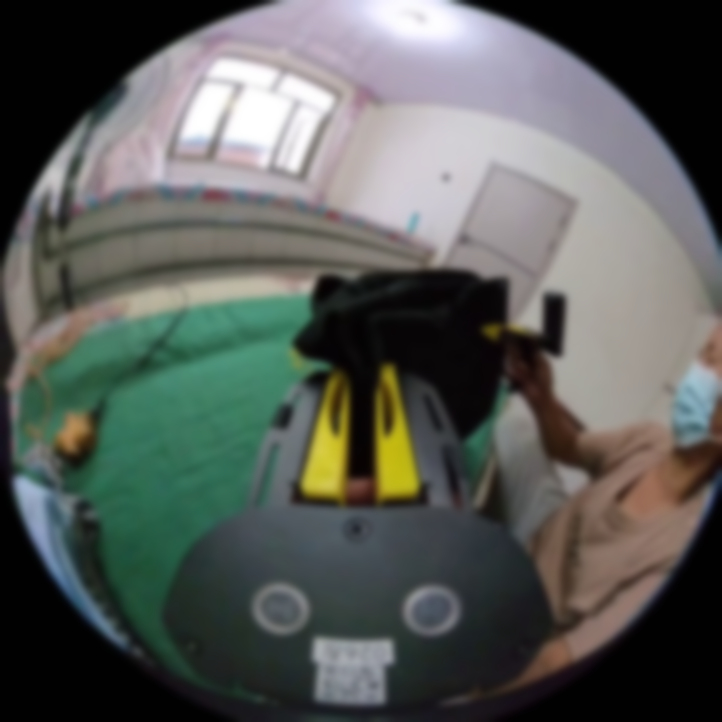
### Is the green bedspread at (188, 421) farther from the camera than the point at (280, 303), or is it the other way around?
point at (280, 303)

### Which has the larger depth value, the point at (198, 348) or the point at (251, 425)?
point at (198, 348)

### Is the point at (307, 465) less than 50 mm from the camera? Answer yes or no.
no

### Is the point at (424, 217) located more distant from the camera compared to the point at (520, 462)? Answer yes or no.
yes

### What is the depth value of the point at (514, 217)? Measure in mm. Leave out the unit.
1774

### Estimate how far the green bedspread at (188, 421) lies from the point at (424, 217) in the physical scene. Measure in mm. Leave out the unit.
3289

